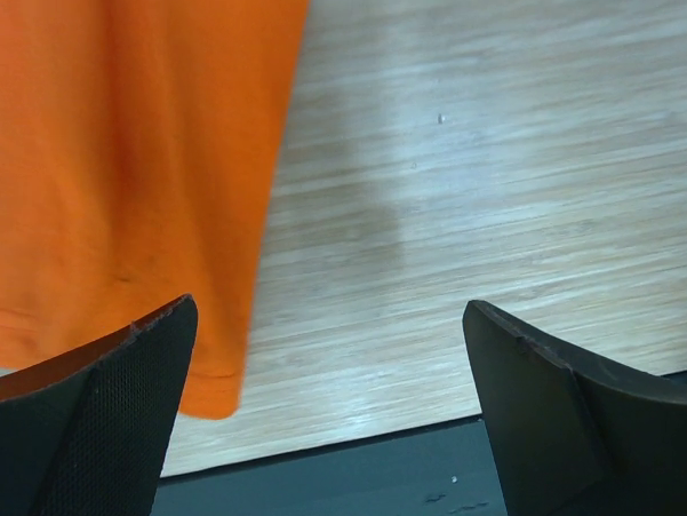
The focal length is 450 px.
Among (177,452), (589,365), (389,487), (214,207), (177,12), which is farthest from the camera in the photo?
(389,487)

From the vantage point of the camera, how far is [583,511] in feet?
0.27

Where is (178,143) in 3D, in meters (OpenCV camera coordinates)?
(-0.059, -0.041, 0.161)

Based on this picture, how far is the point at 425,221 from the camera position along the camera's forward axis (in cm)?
18.4

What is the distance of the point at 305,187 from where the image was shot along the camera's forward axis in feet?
0.57

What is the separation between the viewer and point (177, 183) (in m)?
0.17

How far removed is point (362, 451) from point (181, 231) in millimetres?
139

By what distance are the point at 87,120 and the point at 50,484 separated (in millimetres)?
125

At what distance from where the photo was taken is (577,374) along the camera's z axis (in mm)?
85

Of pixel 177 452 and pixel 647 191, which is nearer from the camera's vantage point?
pixel 647 191

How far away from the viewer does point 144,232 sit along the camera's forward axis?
172 millimetres

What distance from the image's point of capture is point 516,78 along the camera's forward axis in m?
0.17

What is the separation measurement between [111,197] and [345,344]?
4.43 inches

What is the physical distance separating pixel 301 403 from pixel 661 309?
17.8 cm

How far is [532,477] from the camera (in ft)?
0.34

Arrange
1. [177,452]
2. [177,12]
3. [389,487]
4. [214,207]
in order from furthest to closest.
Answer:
[389,487]
[177,452]
[214,207]
[177,12]

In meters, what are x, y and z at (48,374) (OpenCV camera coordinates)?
(-0.057, 0.023, 0.086)

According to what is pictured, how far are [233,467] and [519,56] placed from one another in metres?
0.22

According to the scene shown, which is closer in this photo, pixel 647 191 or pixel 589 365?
pixel 589 365

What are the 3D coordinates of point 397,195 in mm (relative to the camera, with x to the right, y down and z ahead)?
(21, -25, 178)

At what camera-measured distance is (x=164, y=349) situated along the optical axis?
0.404 feet

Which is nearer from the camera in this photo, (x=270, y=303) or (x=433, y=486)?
(x=270, y=303)

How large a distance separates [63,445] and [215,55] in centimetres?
12.6
